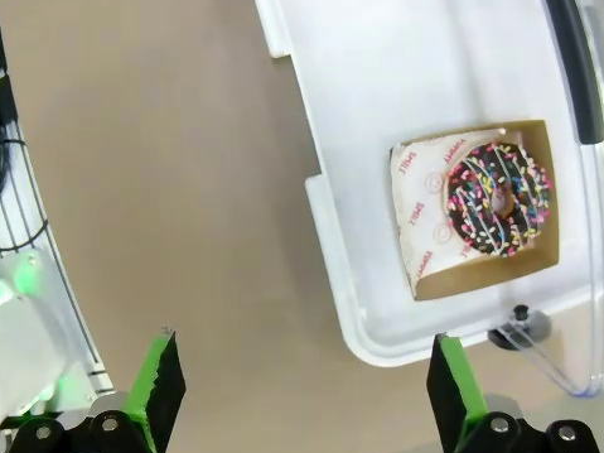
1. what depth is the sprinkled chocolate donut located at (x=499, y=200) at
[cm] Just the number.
34.3
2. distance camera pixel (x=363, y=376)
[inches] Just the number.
16.3
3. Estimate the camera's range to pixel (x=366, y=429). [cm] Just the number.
42.7
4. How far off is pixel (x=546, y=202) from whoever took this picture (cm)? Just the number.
34.5
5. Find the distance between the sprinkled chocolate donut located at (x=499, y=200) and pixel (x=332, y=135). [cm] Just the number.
14.6
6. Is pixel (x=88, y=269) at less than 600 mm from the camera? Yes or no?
yes
